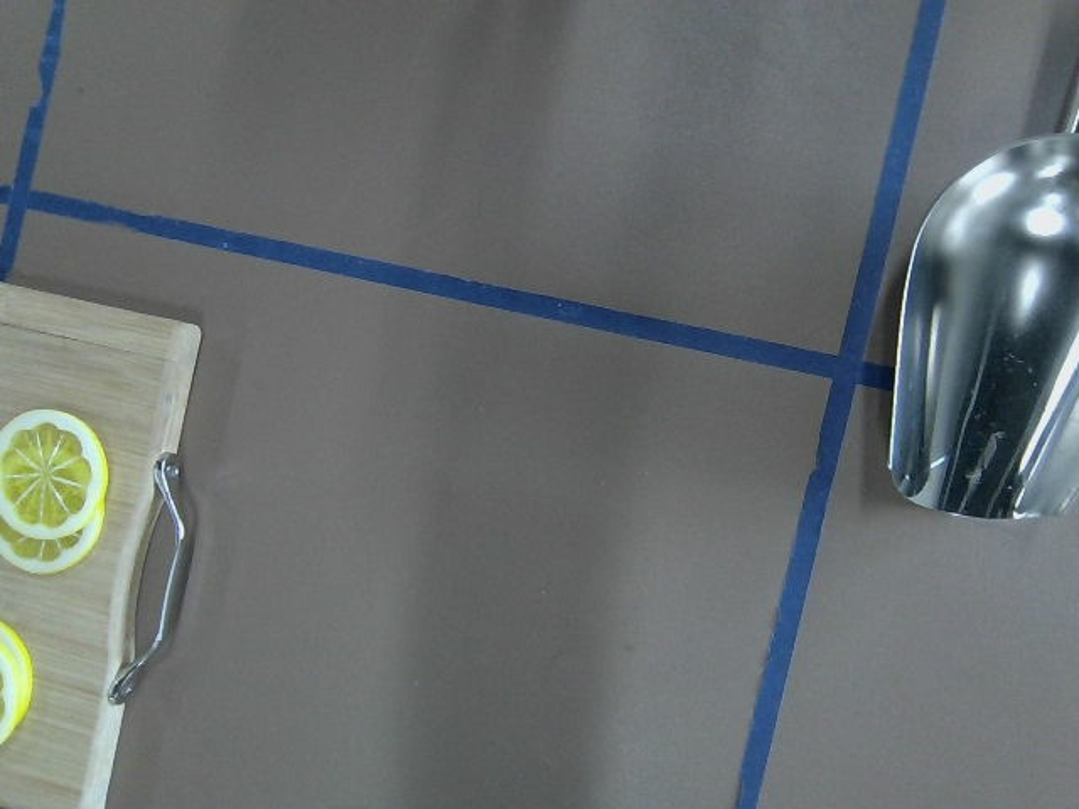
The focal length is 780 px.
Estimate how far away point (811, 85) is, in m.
0.333
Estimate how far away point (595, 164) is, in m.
0.345
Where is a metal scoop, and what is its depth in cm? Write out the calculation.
Pixel: (995, 336)
Endpoints: (983, 160), (983, 518)
Apparent size = 518 - 160 = 358 px
Physical size: about 13.8 cm
Distance from the camera = focal length * physical size / apparent size = 780 * 13.8 / 358 = 30.1 cm
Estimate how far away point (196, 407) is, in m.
0.369
